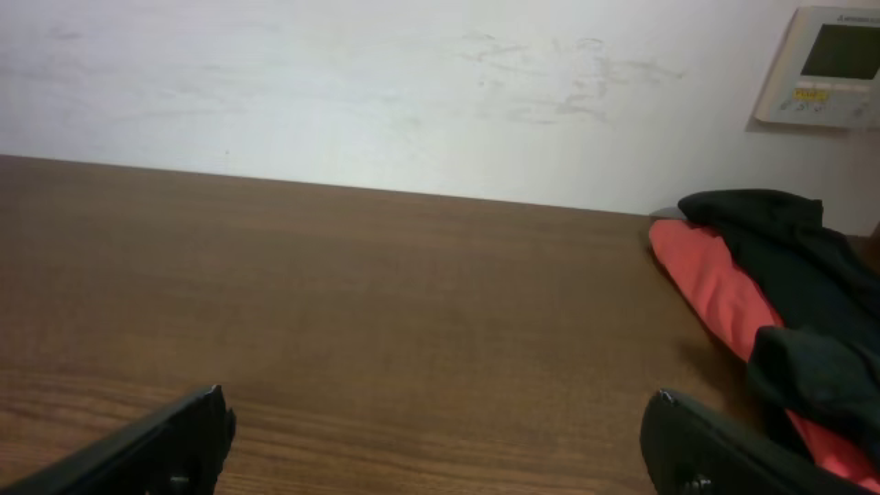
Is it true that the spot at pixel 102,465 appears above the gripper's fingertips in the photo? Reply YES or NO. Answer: NO.
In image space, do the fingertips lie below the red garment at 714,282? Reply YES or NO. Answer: YES.
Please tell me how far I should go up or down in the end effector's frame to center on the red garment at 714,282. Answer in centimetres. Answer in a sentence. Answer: The gripper should go 14.1 centimetres down.
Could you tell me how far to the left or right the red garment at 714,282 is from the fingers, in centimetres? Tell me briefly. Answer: Close to 27.0 centimetres right.
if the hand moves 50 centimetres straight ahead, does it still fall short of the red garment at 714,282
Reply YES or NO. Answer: NO.
